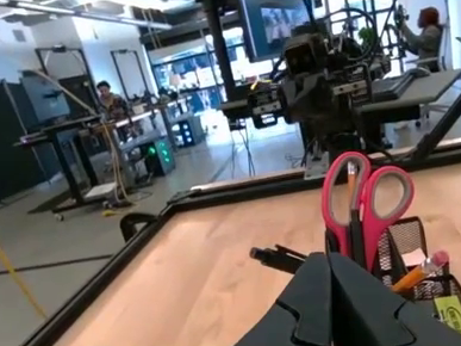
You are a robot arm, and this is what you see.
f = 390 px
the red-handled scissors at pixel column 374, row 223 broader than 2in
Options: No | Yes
Yes
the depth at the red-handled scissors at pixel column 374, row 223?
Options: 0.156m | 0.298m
0.298m
